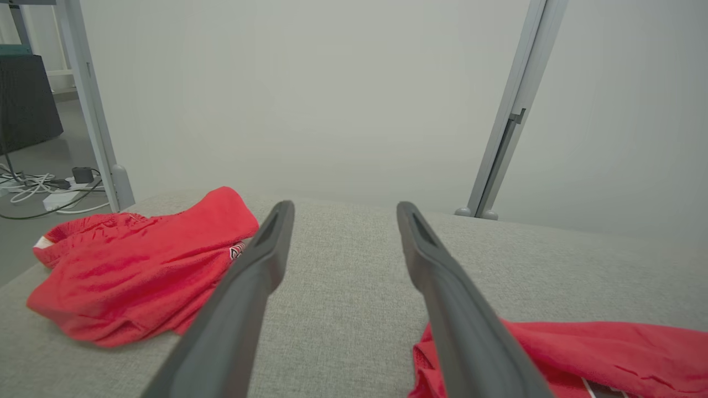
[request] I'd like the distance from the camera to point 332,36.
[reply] 57.0 centimetres.
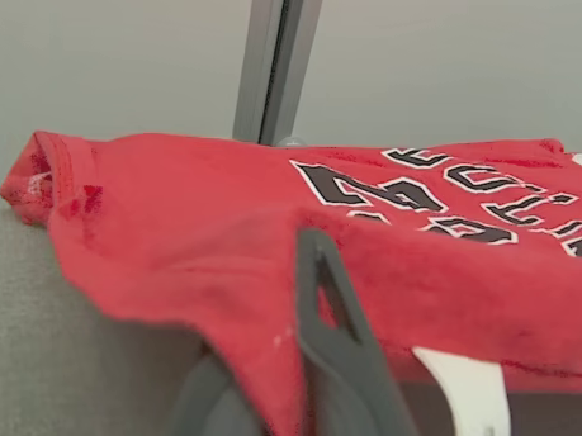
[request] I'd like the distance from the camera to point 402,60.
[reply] 61.3 centimetres.
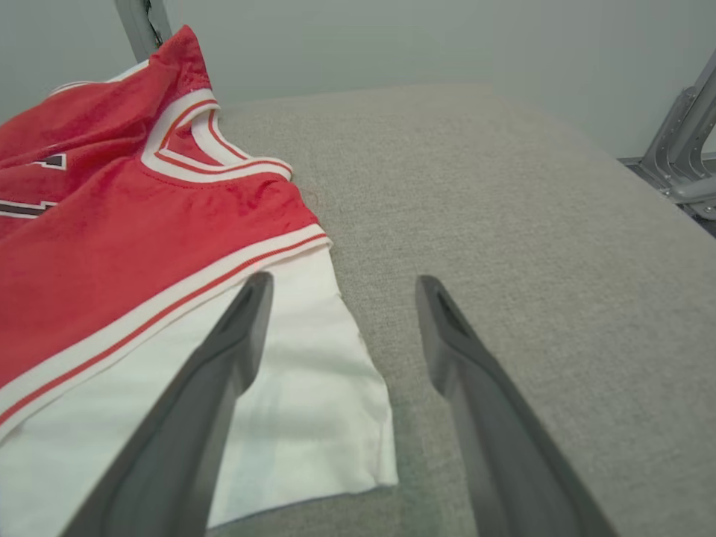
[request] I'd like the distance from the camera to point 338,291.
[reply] 17.1 centimetres.
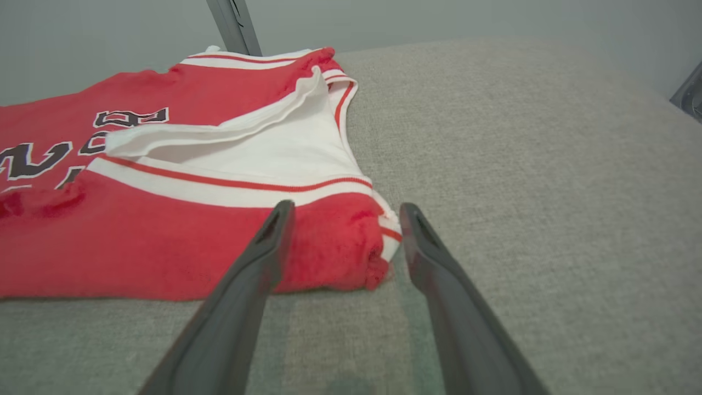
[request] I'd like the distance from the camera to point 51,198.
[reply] 13.5 centimetres.
